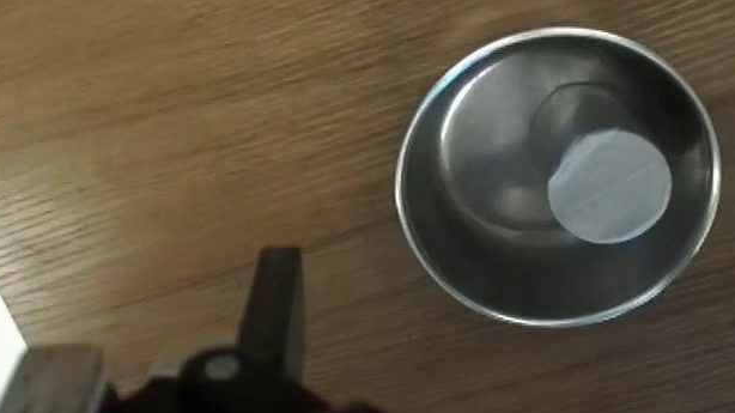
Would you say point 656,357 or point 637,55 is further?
point 656,357

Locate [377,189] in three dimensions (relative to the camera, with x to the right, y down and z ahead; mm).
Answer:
(5, -8, 390)

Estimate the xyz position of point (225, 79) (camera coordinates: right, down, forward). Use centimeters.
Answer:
(-6.0, -5.4, 37.6)

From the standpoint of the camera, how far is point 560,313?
355 millimetres

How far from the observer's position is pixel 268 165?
15.36 inches

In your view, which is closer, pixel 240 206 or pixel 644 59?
pixel 644 59

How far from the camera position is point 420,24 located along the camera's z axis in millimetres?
360

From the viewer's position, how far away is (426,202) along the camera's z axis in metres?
0.356

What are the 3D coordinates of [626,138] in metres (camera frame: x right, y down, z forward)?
(0.089, -0.024, 0.300)

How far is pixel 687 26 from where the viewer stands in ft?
1.151

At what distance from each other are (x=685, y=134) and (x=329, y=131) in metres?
0.147

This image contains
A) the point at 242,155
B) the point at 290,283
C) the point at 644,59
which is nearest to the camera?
the point at 290,283

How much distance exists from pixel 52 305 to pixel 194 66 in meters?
0.142

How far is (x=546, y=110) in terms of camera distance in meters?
0.358

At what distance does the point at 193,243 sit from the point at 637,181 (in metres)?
0.204

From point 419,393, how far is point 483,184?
116 mm

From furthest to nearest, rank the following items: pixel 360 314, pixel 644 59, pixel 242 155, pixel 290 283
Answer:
pixel 360 314
pixel 242 155
pixel 644 59
pixel 290 283

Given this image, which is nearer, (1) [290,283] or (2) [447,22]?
(1) [290,283]

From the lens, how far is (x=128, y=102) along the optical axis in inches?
15.10

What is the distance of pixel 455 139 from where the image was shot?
0.371 m

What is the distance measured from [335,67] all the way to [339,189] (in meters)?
0.056

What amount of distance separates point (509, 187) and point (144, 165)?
0.162 meters

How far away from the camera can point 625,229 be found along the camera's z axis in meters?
0.315
